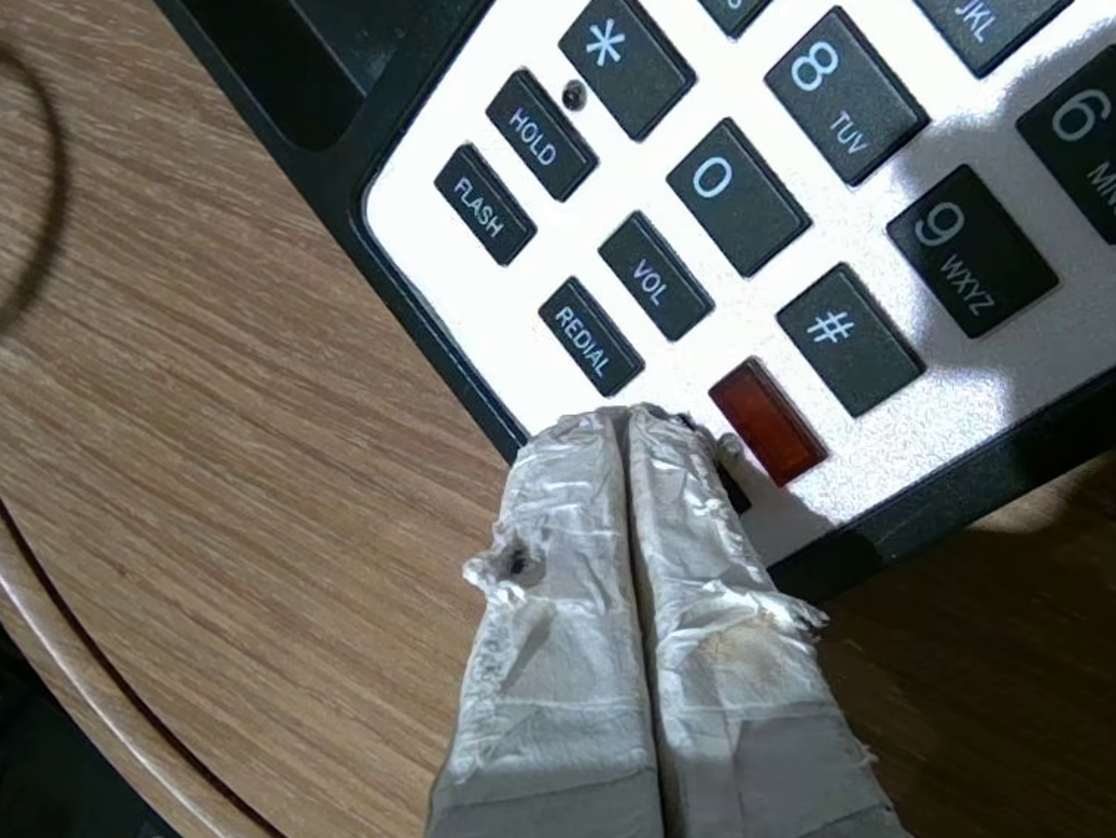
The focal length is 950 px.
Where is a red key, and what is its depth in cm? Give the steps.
Location: (765, 419)
Opposite edges: (731, 373), (805, 471)
Apparent span = sqrt((805 - 731)^2 + (471 - 373)^2) = 123 px
Physical span ≈ 1.5 cm
Distance from the camera = focal length * physical span / apparent span = 950 * 1.5 / 123 = 11.6 cm
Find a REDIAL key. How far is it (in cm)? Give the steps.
Location: (590, 340)
Opposite edges: (554, 294), (625, 382)
Apparent span = sqrt((625 - 554)^2 + (382 - 294)^2) = 113 px
Physical span ≈ 1.4 cm
Distance from the camera = focal length * physical span / apparent span = 950 * 1.4 / 113 = 11.8 cm
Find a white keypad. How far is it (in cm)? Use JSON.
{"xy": [841, 217], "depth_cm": 9.9}
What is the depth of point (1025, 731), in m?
0.143
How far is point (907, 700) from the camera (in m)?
0.150
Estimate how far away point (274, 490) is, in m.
0.204
